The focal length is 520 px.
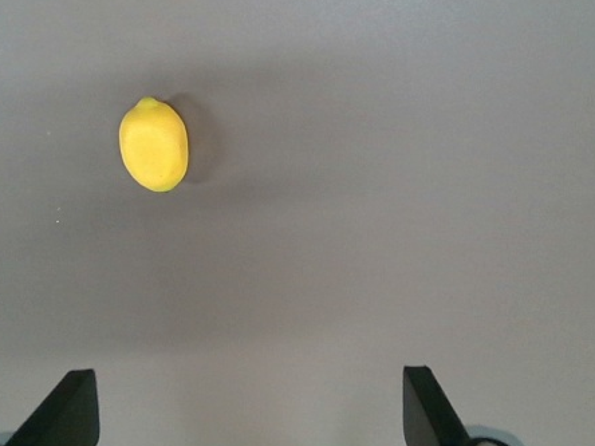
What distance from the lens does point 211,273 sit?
57.6cm

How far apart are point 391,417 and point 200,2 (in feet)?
1.696

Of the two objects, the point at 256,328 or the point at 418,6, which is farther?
the point at 256,328

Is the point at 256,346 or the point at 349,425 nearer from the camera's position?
the point at 256,346

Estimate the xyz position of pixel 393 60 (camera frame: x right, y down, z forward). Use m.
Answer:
(0.091, -0.154, 0.485)

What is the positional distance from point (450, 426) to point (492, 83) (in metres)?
0.440

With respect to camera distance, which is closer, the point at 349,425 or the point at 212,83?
the point at 212,83

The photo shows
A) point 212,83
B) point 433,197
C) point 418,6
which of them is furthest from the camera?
point 433,197

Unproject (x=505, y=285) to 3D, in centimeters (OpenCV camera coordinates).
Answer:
(22.6, 6.8, 57.4)

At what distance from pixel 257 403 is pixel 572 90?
0.489 m

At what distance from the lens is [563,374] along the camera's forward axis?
61.5cm

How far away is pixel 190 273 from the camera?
1.895 feet

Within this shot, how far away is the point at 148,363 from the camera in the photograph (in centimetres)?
62.4

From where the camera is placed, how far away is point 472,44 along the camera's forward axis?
1.567 feet

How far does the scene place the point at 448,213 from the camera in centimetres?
54.3

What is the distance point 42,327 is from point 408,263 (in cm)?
42.9

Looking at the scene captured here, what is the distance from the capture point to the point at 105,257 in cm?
57.2

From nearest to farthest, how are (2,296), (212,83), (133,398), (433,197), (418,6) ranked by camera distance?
(418,6) → (212,83) → (433,197) → (2,296) → (133,398)

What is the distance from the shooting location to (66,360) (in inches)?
24.62

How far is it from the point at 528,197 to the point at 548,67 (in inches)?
5.14

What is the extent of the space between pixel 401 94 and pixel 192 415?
1.498ft

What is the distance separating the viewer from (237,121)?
510mm

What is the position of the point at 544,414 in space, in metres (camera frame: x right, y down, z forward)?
(0.294, 0.227, 0.637)
